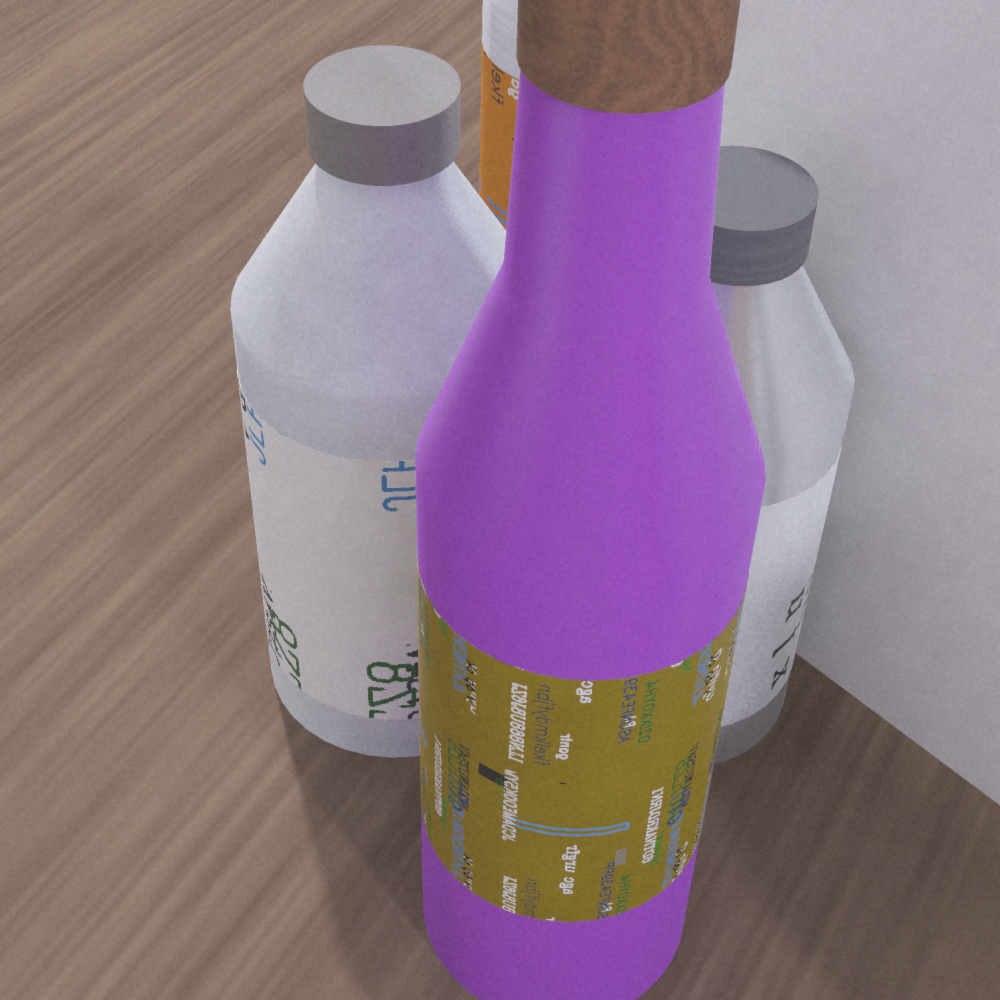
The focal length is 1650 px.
If you stretched a string from the spot at (826, 306) straight to the bottle at (586, 521), how long would it be, in centimetres? 13.3
The spot at (572, 179) closer than 10 cm to the lens? No
Report the depth value at the bottle at (586, 521). [centimetres] 25.6
the depth at the spot at (820, 693), in centimetres? 42.4
What depth would a depth sensor at the camera report for the spot at (109, 513), in centimetres? 46.6
